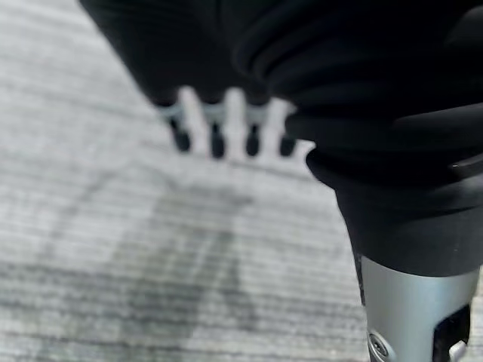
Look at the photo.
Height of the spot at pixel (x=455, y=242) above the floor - 13.3 cm.
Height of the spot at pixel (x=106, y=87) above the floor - 0.0 cm.
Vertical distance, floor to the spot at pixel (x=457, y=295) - 12.1 cm.
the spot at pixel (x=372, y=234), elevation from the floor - 12.2 cm.
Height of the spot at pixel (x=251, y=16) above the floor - 14.9 cm.
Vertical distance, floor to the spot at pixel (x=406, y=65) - 15.7 cm.
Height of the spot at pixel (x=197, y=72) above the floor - 11.2 cm.
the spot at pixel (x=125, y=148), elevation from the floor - 0.0 cm.
